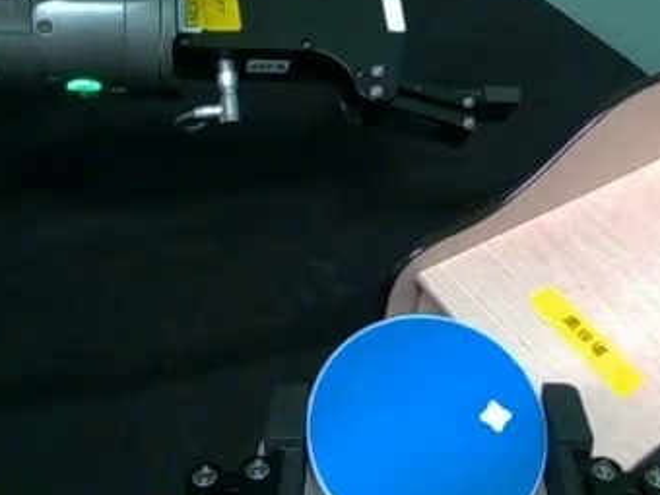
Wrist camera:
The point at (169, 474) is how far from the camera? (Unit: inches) 12.8in
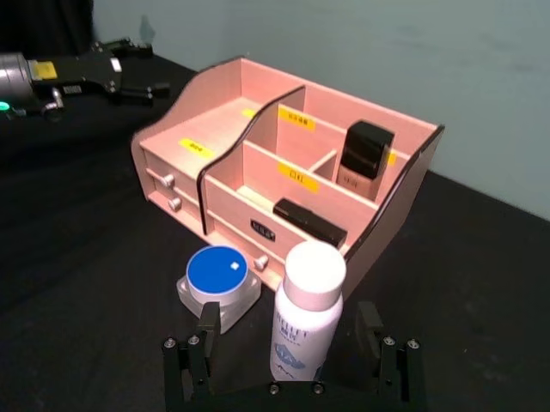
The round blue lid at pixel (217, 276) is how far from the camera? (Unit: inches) 11.4in
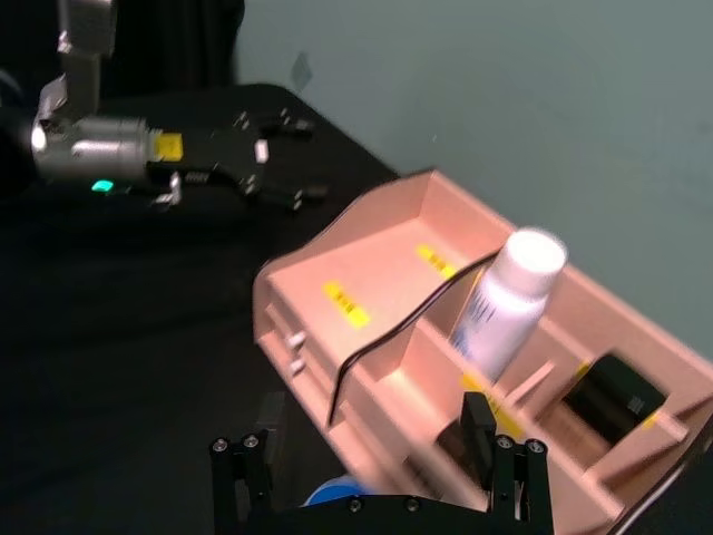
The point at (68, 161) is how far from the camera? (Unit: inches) 12.8in
